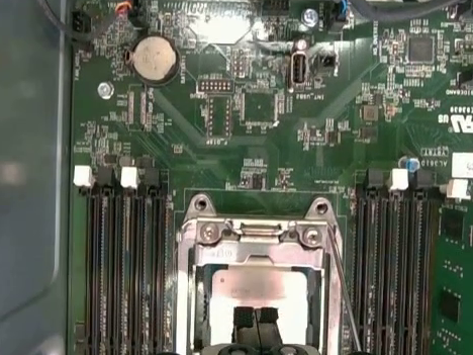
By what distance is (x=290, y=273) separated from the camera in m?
0.18

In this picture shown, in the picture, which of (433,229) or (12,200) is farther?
(433,229)

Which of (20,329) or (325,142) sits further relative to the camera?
(325,142)

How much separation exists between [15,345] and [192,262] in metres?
0.08

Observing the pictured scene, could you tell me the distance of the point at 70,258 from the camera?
188 mm

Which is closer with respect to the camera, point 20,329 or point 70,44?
point 20,329

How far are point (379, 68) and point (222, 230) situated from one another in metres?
0.10

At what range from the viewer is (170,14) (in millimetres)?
185

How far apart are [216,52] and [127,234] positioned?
0.308 feet

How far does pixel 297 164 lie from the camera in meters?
0.19

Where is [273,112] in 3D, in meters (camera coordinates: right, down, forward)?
(0.017, -0.030, 0.186)

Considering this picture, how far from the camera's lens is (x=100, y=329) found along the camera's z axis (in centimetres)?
18.9

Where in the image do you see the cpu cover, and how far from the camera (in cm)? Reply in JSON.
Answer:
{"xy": [256, 234], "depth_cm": 18.1}

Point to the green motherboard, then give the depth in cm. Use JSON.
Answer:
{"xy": [317, 125], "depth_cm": 18.5}

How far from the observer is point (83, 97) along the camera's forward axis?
0.614ft

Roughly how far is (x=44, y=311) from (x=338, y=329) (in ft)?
0.43

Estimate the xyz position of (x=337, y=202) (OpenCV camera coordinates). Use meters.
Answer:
(0.046, 0.012, 0.186)

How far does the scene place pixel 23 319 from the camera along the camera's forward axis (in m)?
0.16

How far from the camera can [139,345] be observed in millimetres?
188
